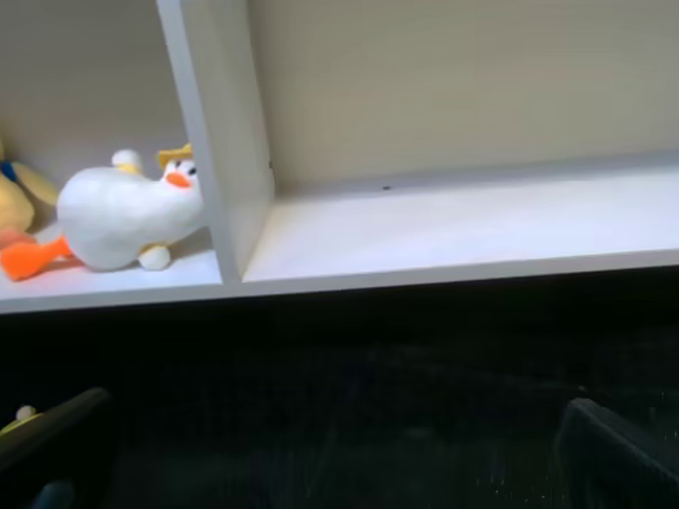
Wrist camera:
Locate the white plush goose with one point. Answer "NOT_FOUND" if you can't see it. x=122, y=217
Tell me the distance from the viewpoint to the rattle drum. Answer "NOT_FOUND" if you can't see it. NOT_FOUND
